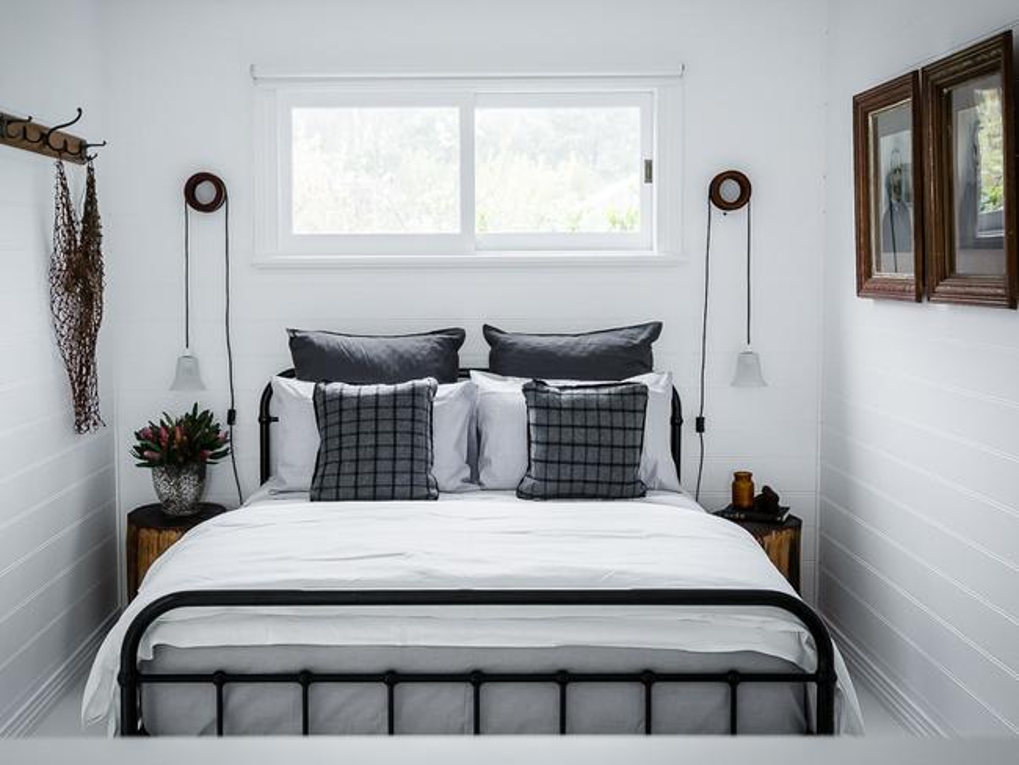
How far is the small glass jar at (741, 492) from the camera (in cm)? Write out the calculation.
Edges: (743, 470), (742, 510)
True span ~ 14.1 cm
Apparent span = sqrt((743 - 742)**2 + (510 - 470)**2) = 40 px
Focal length ~ 1160 px
Distance = focal length * true span / apparent span = 1160 * 14.1 / 40 = 408.9 cm
